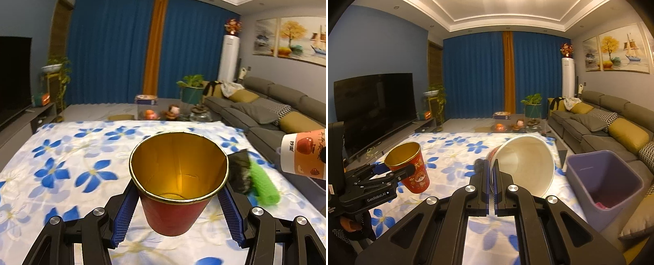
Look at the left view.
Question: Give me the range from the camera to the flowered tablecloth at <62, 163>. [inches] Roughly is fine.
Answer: ~13 inches

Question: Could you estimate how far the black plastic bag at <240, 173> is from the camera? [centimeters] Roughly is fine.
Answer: ~26 centimeters

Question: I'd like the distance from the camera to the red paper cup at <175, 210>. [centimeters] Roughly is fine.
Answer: ~9 centimeters

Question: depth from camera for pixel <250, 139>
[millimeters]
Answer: ~1477 millimeters

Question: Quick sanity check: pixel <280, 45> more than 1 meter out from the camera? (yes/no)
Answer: yes

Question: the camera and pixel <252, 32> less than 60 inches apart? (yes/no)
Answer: no

